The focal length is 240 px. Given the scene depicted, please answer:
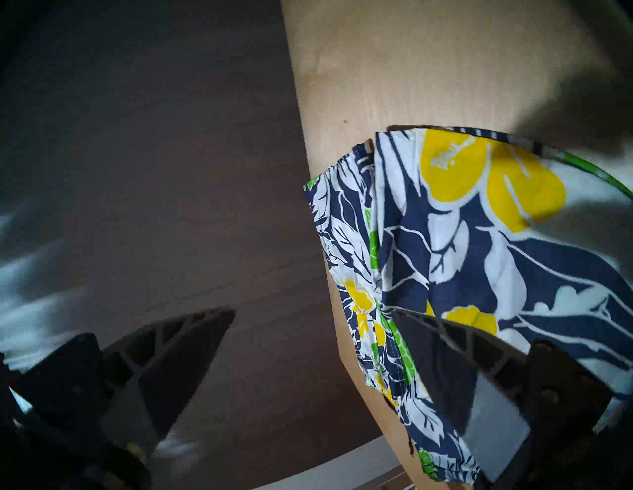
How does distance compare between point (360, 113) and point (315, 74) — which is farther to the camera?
point (315, 74)

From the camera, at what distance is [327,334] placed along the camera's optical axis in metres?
1.543

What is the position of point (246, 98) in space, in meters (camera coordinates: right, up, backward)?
(-0.247, 0.533, -0.841)

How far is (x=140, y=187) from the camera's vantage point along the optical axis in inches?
33.68

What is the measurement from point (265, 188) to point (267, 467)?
210.8 cm

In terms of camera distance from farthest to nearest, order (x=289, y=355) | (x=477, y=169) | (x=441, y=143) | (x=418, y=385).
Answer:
(x=289, y=355) > (x=418, y=385) > (x=441, y=143) > (x=477, y=169)

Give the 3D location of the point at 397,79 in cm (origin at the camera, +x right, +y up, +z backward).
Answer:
(7.8, 15.0, -20.3)

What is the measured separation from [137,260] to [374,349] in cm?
104.6

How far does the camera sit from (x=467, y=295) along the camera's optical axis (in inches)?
7.30

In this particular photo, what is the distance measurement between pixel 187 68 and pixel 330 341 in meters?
1.620

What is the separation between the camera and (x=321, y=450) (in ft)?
5.588

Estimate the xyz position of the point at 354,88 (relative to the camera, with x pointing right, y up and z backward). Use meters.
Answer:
(0.049, 0.184, -0.271)

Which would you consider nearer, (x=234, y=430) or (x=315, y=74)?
(x=315, y=74)

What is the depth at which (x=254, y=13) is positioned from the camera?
27.55 inches

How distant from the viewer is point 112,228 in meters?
0.882

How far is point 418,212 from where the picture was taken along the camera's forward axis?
226 millimetres

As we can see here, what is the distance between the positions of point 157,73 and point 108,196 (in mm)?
494

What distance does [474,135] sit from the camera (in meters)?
0.153

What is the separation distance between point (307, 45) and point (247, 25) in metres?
0.630

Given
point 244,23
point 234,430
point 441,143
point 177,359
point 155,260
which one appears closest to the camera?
point 177,359

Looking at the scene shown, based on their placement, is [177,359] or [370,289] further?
[370,289]

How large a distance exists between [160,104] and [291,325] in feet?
4.096

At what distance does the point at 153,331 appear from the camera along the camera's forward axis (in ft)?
0.233
